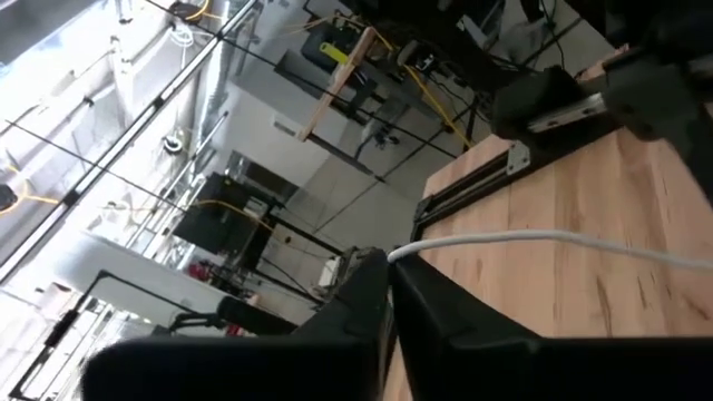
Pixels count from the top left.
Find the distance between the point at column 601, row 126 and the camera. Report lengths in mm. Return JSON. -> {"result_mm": 527}
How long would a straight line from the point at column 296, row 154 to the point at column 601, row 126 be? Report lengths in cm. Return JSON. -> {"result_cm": 495.1}
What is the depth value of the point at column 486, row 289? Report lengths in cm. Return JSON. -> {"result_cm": 58.6}
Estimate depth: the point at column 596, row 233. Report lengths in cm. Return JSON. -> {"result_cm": 46.1}
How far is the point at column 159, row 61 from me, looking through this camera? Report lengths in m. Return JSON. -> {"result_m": 3.903}
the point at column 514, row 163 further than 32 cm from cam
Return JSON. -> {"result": true}
